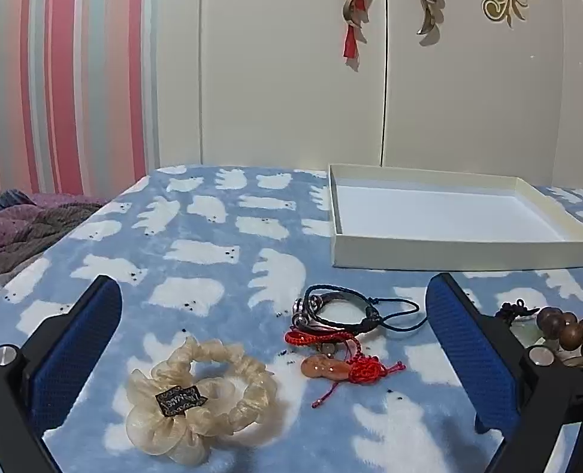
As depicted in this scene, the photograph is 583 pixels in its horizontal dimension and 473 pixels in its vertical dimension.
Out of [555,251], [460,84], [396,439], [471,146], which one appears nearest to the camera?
[396,439]

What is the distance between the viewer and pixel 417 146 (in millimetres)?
610

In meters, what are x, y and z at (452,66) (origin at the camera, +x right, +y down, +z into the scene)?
(0.285, -0.283, 0.547)

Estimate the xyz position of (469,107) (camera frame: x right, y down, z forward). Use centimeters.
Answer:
(32.3, -21.8, 57.7)

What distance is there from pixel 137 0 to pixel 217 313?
1.206m

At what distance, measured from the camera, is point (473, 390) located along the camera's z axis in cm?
8.2

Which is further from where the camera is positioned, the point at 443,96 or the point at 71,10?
the point at 71,10

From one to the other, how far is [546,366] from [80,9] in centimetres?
149.9

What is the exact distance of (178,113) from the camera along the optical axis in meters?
0.600

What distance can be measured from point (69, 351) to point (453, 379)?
22.6cm

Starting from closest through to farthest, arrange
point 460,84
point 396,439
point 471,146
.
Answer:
point 396,439 → point 460,84 → point 471,146

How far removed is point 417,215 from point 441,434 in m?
0.329

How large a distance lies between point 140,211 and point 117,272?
14.2 cm

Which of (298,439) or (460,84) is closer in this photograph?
(298,439)

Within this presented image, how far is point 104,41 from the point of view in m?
1.053

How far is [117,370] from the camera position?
20.7 cm

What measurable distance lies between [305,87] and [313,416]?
1.700 ft

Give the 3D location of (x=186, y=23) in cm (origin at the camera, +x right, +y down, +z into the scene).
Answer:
(-17.7, -35.8, 53.2)

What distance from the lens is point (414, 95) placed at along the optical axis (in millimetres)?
572

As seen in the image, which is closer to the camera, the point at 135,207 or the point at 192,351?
the point at 192,351

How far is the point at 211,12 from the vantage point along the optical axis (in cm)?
52.5

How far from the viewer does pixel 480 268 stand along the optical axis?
0.337 m

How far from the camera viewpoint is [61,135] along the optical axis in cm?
120.5
